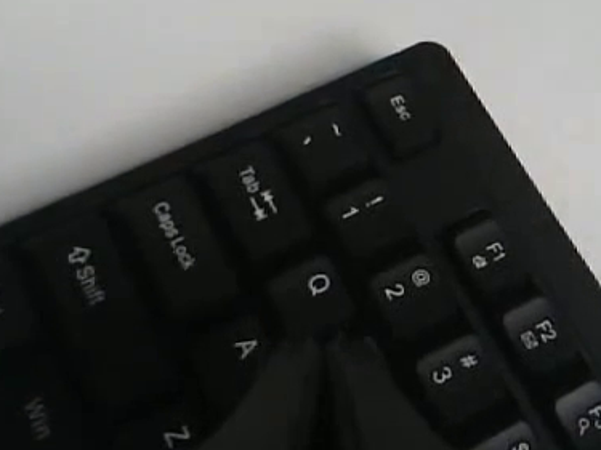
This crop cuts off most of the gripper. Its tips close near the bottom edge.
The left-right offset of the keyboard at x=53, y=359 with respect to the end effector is 5.1 centimeters to the left.
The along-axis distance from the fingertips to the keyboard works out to 3.3 centimeters.
